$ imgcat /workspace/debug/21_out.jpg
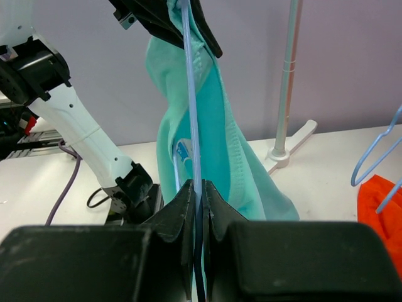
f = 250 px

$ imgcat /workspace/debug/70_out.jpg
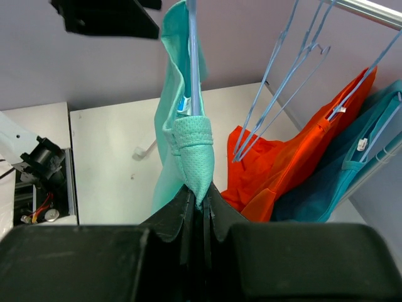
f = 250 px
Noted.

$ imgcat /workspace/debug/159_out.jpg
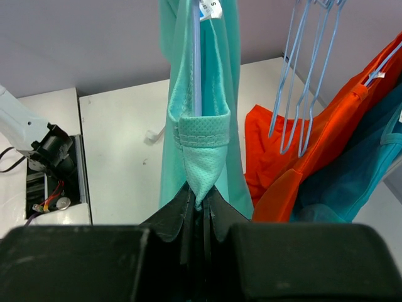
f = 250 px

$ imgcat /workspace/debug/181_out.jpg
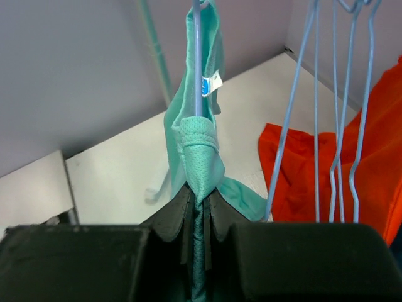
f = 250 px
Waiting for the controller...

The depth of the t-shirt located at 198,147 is 113 millimeters.
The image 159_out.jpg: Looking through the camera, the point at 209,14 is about 131 millimeters away.
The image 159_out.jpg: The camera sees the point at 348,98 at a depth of 329 millimeters.
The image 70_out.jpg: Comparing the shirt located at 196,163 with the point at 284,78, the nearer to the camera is the shirt located at 196,163.
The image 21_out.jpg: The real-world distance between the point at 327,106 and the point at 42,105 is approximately 711 millimeters.
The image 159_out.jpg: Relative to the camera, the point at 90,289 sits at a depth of 29 millimeters.
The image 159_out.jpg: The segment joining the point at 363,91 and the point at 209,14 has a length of 285 millimeters.
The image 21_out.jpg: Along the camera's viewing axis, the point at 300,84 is 676 millimeters out.
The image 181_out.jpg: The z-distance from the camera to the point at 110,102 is 630 millimeters.
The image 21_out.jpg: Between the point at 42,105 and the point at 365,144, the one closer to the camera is the point at 42,105.
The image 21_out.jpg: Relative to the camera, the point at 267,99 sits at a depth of 704 millimeters.
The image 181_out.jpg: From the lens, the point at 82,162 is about 644 millimeters away.
